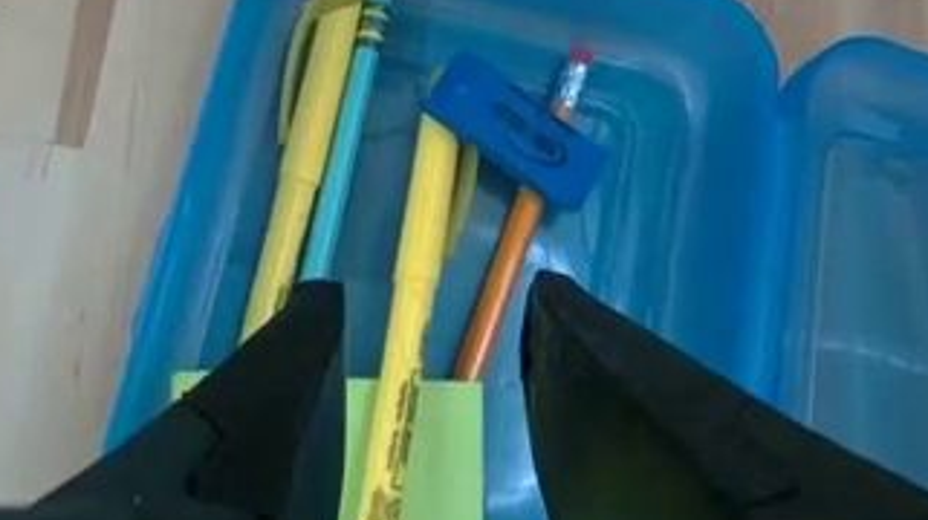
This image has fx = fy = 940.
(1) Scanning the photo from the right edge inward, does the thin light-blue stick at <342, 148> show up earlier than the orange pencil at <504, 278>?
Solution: no
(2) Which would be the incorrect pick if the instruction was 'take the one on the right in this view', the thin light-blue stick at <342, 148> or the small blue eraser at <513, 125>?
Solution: the thin light-blue stick
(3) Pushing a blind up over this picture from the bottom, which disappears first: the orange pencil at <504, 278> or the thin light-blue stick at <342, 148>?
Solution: the orange pencil
